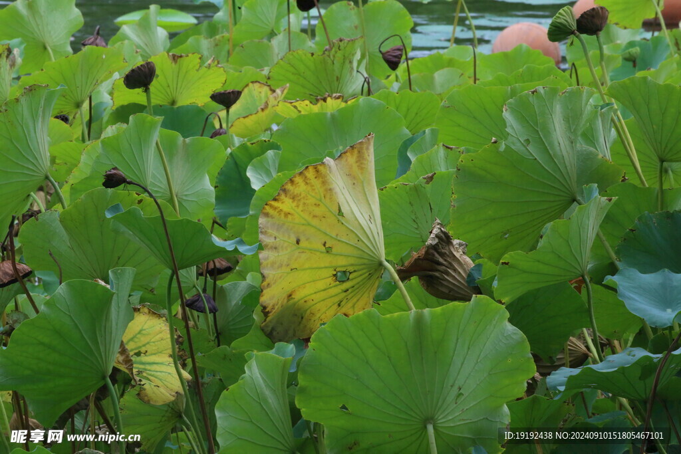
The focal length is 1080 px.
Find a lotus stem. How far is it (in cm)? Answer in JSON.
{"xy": [619, 118], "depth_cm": 230.5}
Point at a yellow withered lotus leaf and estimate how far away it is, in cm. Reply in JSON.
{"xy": [320, 244], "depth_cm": 198.4}
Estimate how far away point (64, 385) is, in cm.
205.9
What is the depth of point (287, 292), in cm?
201.1
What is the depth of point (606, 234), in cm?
216.6
